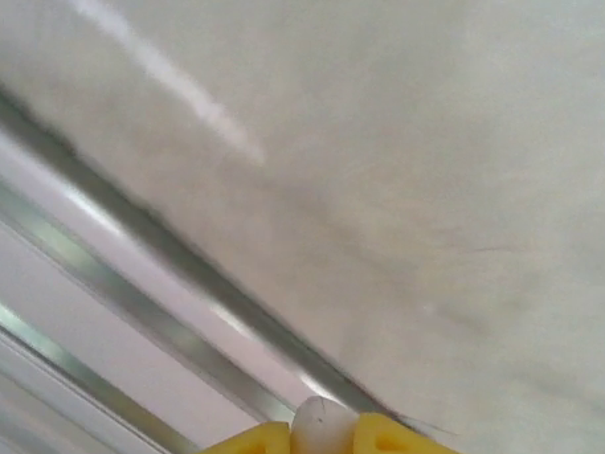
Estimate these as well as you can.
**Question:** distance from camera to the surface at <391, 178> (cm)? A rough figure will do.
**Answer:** 10 cm.

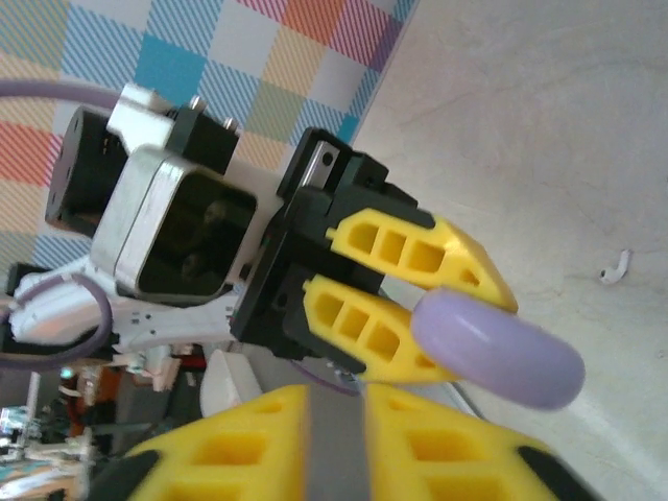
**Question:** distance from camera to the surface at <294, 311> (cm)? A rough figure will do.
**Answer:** 15 cm.

